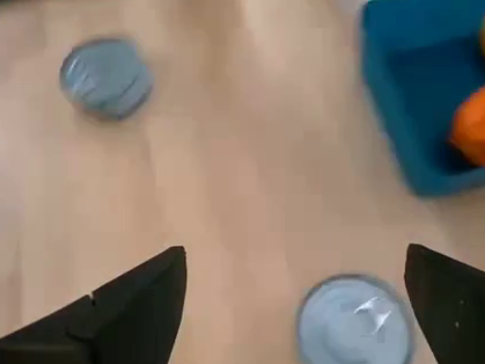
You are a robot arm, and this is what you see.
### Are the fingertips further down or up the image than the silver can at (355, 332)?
Up

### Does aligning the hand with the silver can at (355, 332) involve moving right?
Yes

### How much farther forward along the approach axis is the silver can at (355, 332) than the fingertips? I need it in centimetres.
~12.9 cm

